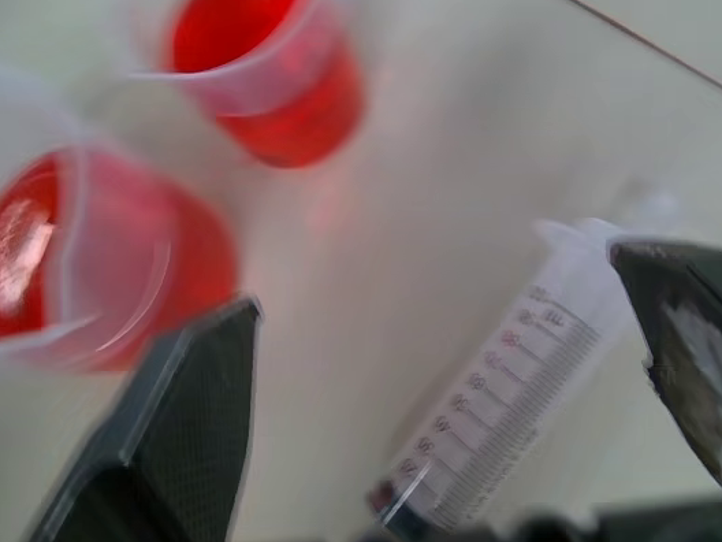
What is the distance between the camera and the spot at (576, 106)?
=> Depth: 22.3 cm.
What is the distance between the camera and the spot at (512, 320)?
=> Depth: 20.2 cm.
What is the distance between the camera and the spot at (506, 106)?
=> Depth: 22.6 cm.
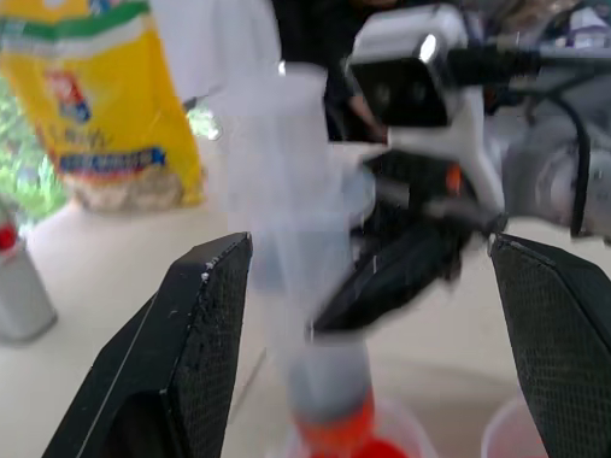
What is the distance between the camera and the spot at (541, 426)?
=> Depth: 7.9 cm.
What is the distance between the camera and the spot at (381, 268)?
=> Depth: 16.6 cm.
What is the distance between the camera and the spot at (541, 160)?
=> Depth: 24.8 cm.
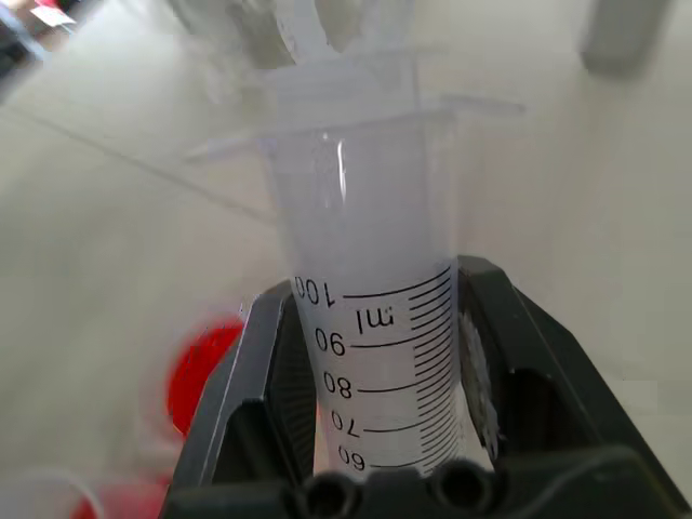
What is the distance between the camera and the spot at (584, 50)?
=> Depth: 31.5 cm.
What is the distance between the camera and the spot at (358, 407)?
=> Depth: 8.4 cm.
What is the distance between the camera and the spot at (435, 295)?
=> Depth: 7.7 cm.
